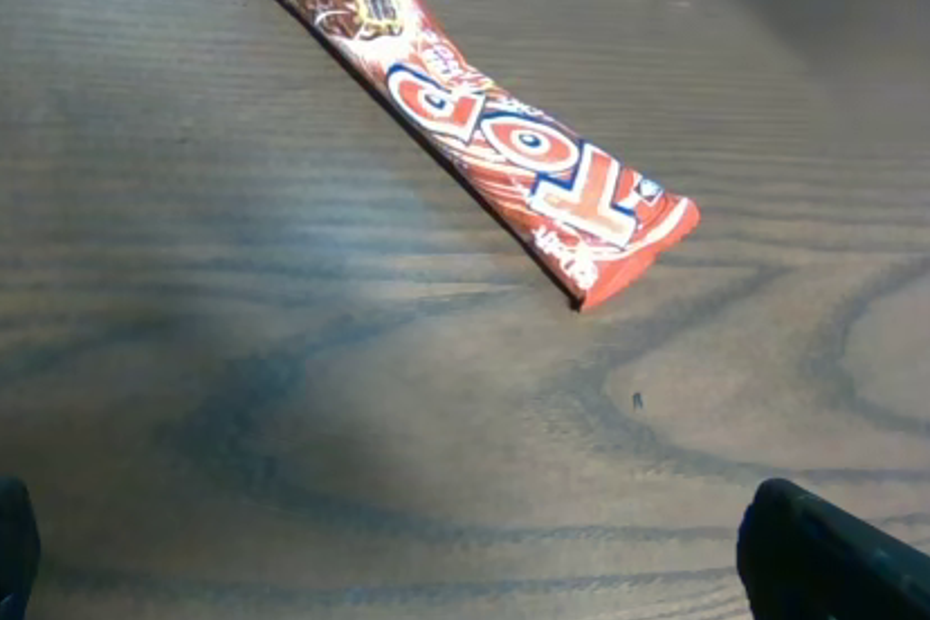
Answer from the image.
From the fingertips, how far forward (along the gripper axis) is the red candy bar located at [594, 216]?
Around 14 cm to go.

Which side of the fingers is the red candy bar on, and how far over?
Estimate: 7 cm right.

